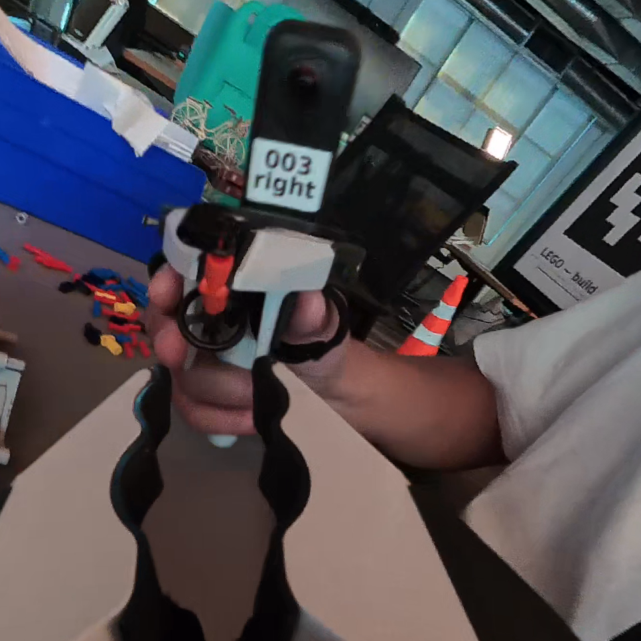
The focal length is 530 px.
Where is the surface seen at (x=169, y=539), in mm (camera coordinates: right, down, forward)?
(-75, 109, 238)

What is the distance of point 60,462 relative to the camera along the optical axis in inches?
3.49

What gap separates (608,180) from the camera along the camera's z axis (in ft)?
2.703

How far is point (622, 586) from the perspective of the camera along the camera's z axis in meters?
0.279

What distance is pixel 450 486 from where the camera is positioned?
0.497 meters

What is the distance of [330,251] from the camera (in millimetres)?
207

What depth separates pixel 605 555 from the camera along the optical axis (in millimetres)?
295

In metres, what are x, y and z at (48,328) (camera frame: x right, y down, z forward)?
(-0.180, 0.006, 0.329)

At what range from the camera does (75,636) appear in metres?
0.057

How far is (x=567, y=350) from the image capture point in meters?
0.431

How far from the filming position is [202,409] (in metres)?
0.262
